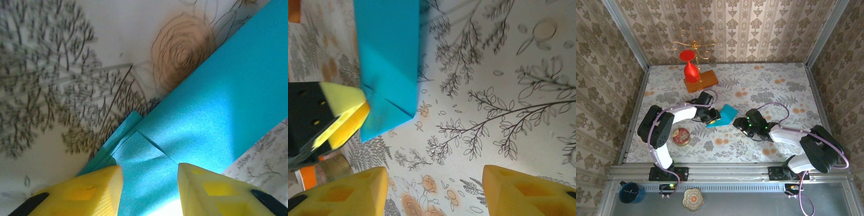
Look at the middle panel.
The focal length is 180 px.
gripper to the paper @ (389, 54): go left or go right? left
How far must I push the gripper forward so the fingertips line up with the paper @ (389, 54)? approximately 3.5 in
